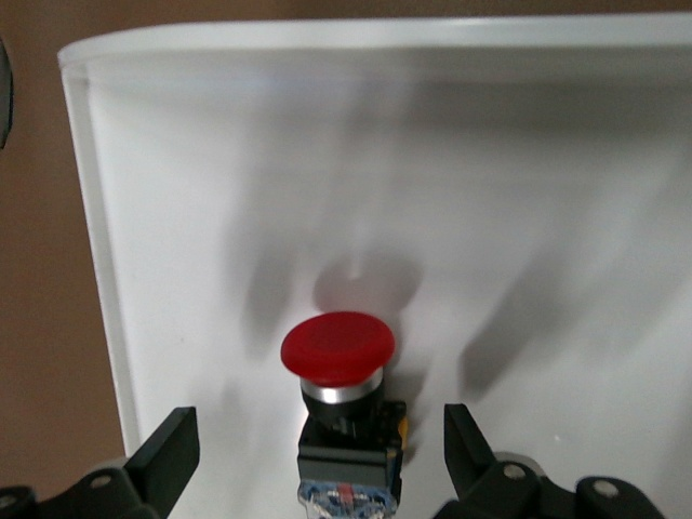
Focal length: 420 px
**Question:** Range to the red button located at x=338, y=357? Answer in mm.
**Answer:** approximately 132 millimetres

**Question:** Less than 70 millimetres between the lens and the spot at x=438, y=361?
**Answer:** no

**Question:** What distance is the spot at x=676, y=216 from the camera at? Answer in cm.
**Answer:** approximately 12.8 centimetres

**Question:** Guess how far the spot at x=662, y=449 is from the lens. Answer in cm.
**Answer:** approximately 15.3 centimetres

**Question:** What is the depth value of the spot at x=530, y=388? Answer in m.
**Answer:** approximately 0.156 metres

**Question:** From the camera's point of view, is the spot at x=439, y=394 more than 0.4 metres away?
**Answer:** no

